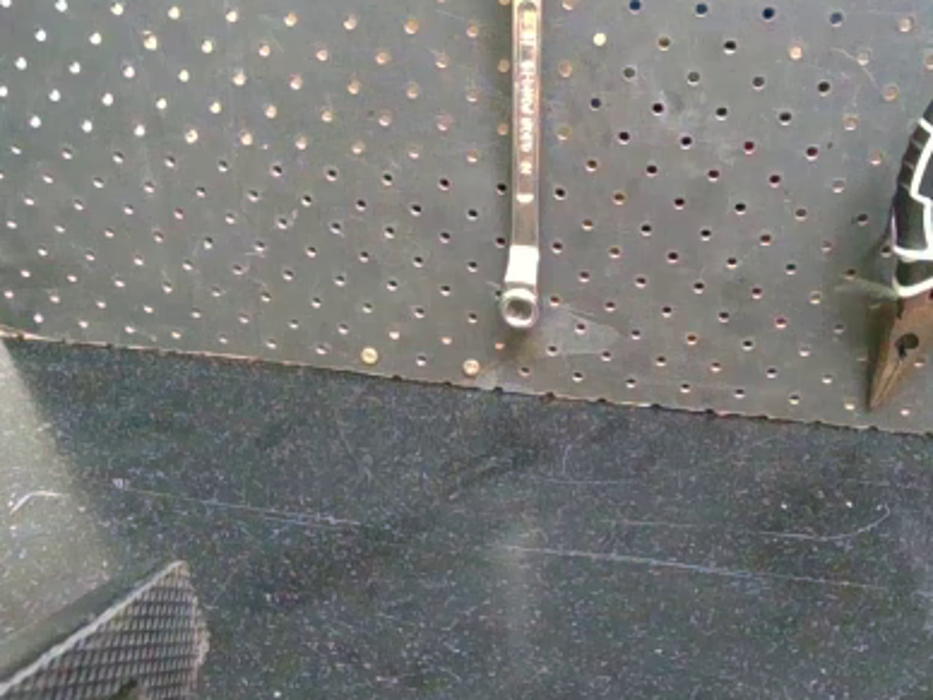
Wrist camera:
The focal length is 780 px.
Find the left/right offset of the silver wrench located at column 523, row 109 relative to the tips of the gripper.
Left by 30 millimeters

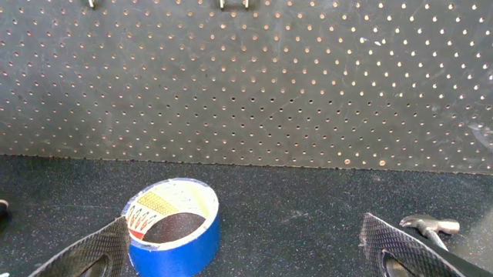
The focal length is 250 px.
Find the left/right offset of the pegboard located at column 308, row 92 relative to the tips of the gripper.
Right by 76 millimeters

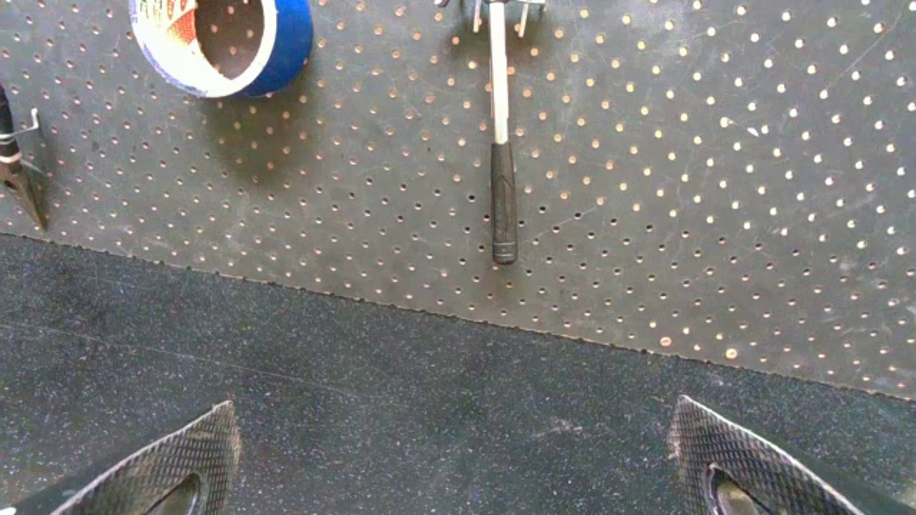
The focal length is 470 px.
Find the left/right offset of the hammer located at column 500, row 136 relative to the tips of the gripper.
Right by 24 millimeters

